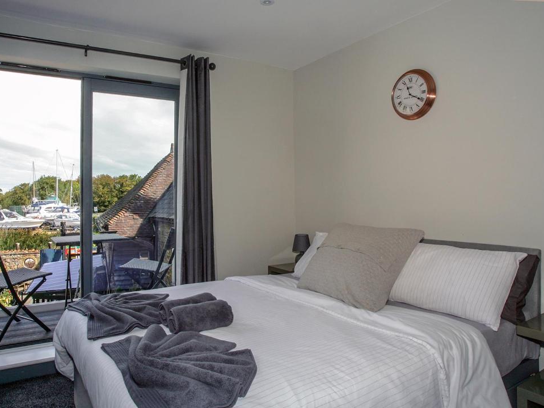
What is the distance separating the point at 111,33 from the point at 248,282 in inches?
92.6

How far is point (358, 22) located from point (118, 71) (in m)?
2.04

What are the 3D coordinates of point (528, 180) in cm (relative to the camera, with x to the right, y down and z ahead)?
(149, -13, 224)

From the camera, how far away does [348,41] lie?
342cm

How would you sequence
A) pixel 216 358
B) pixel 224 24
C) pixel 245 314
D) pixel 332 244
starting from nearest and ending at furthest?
pixel 216 358
pixel 245 314
pixel 332 244
pixel 224 24

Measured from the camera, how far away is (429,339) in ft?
5.47

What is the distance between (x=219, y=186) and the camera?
3.77 m

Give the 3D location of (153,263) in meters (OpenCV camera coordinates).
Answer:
(-1.09, 0.54, 3.62)

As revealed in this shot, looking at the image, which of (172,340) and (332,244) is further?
(332,244)

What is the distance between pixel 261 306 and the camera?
7.44ft

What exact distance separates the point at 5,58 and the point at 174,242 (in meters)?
1.97

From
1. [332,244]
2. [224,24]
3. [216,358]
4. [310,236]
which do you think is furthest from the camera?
[310,236]

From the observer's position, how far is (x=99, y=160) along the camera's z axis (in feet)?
11.3

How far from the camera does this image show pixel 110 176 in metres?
3.47

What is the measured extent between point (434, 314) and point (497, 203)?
85 cm

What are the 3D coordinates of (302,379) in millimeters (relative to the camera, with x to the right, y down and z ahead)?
(106, 608, 1345)

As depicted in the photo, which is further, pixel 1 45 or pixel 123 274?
pixel 123 274

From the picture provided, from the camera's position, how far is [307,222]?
406cm

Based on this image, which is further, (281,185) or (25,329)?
(281,185)

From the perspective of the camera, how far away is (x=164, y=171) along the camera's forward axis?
12.2ft

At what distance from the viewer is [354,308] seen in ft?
7.01

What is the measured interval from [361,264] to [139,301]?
1286 mm

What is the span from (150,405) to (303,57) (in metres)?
3.40
